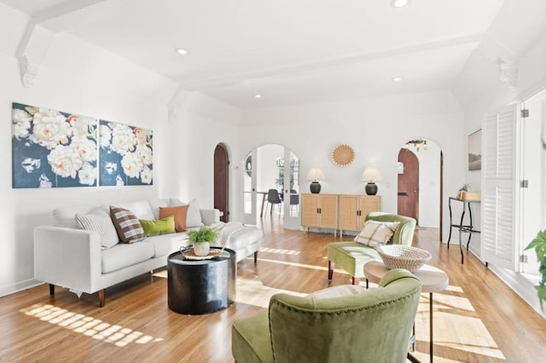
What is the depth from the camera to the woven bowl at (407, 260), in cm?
192.1
